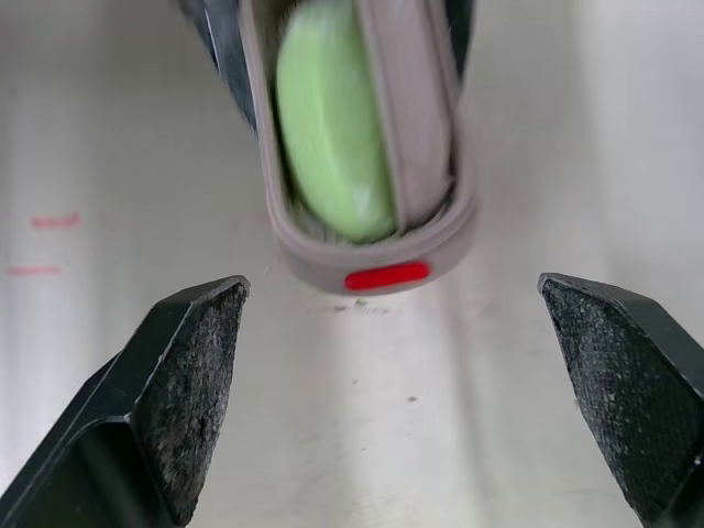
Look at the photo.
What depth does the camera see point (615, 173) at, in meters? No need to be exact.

Approximately 0.16 m.

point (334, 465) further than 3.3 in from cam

yep

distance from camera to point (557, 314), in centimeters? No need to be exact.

Around 10 cm.

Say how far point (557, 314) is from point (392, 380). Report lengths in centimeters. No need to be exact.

I'd say 8 cm.

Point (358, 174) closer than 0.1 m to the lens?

yep

